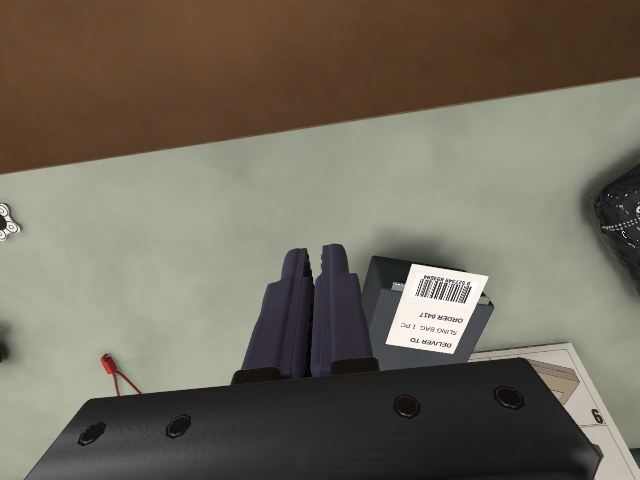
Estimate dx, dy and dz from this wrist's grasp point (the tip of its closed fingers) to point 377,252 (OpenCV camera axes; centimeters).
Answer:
(7.0, 0.0, 21.7)

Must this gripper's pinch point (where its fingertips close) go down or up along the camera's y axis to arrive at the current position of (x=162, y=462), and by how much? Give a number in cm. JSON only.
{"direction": "down", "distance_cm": 2.3}

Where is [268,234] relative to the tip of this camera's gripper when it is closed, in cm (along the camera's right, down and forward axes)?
(-6.1, -2.2, 21.1)

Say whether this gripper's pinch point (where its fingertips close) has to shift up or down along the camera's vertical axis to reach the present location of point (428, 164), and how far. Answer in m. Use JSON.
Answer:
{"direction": "up", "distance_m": 0.096}

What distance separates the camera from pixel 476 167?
325mm

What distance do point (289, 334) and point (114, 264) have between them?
1.264 feet

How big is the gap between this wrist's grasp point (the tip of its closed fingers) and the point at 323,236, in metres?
0.211

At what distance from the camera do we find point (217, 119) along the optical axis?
1.063 meters

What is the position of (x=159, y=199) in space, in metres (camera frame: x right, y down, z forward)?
(-0.183, -0.046, 0.348)

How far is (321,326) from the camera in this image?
0.308 ft

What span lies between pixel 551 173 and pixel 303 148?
0.870ft

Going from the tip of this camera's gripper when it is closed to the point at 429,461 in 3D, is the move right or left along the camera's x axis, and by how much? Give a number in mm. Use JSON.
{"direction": "right", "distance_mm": 17}

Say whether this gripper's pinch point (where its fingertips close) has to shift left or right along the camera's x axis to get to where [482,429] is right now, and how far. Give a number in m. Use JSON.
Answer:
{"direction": "right", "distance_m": 0.027}

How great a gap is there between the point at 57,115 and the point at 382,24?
3.736 ft

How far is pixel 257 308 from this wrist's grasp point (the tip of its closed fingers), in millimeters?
280

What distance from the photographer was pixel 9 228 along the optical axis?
0.364 metres

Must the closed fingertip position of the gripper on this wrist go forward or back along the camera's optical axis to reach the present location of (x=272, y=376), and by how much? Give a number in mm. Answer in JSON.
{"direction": "back", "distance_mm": 76}

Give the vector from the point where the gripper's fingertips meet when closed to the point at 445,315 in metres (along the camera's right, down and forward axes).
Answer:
(0.129, 0.062, 0.161)

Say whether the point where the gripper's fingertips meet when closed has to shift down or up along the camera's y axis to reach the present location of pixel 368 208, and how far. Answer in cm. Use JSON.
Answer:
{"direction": "up", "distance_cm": 5.1}

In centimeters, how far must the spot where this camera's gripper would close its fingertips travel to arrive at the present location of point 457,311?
22.0
